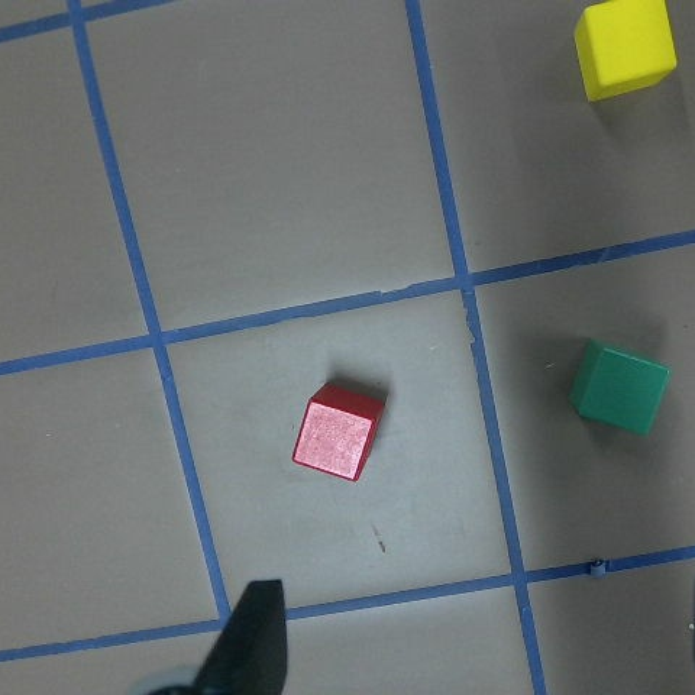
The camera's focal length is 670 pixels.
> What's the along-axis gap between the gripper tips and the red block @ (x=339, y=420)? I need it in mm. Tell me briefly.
Still 300 mm.
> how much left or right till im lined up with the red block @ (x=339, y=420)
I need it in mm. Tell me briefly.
That's 79 mm left.
